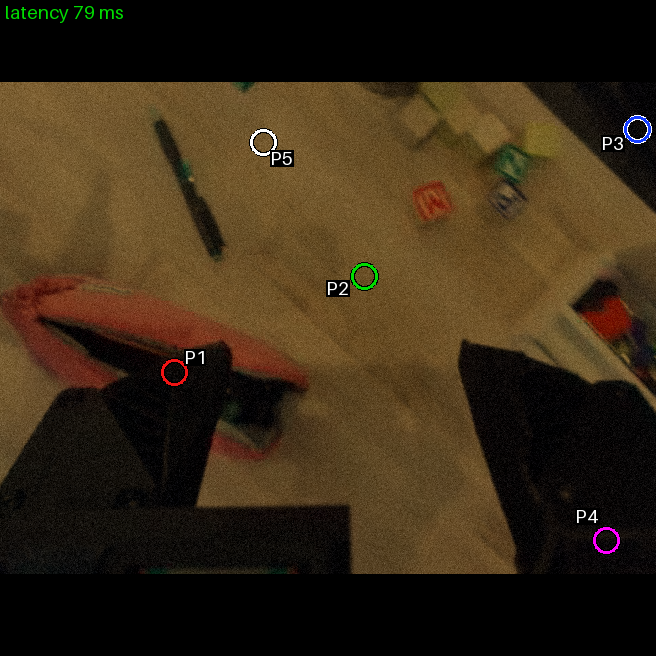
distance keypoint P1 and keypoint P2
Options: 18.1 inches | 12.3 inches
12.3 inches
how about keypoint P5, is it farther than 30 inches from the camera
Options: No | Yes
No
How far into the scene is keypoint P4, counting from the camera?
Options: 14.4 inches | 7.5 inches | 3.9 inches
3.9 inches
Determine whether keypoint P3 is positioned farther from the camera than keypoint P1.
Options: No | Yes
Yes
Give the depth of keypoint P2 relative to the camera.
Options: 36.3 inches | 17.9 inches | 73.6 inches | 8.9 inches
17.9 inches
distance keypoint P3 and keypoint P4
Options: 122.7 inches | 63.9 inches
63.9 inches
